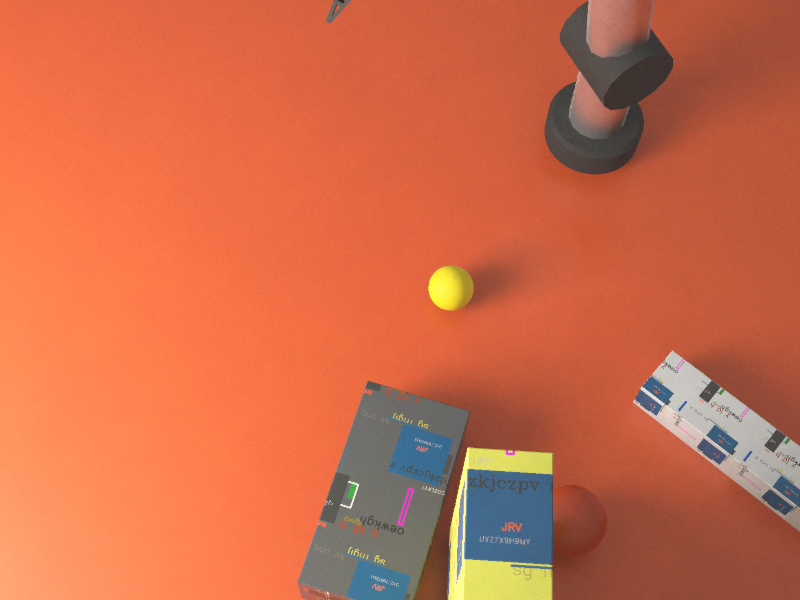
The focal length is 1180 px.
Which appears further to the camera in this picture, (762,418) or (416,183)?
(416,183)

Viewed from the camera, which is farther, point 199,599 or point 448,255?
point 448,255

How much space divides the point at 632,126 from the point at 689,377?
25.4 centimetres

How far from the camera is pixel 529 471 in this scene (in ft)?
2.507

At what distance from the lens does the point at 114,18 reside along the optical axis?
1.185m

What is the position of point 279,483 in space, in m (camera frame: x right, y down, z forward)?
(-0.100, 0.153, 0.979)

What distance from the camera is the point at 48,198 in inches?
43.04

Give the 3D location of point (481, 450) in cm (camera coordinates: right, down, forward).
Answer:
(5.3, 9.9, 77.0)

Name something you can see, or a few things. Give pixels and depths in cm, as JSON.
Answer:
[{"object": "box", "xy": [384, 498], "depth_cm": 91.3}]

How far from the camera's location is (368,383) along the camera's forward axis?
95.4 cm

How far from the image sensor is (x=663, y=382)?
3.230ft

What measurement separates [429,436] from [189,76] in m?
0.458

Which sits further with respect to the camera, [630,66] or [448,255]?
[448,255]

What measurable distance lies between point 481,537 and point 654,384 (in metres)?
0.299

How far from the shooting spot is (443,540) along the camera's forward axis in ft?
3.151

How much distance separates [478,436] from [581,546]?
135 millimetres

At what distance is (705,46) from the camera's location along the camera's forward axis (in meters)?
1.183

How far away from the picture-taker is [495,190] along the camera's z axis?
43.53 inches
